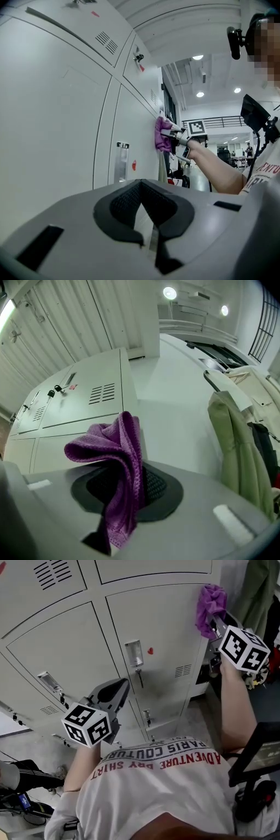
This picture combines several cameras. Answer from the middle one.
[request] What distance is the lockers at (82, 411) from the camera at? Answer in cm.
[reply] The estimated depth of the lockers at (82, 411) from the camera is 17.0 cm.
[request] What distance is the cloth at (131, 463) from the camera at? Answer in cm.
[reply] The estimated depth of the cloth at (131, 463) from the camera is 8.2 cm.
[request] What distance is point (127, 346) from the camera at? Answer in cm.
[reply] The estimated depth of point (127, 346) from the camera is 111.7 cm.
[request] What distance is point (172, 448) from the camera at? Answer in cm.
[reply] The estimated depth of point (172, 448) from the camera is 54.3 cm.
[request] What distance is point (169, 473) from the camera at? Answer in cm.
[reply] The estimated depth of point (169, 473) from the camera is 6.8 cm.
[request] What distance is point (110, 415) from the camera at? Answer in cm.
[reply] The estimated depth of point (110, 415) from the camera is 15.8 cm.
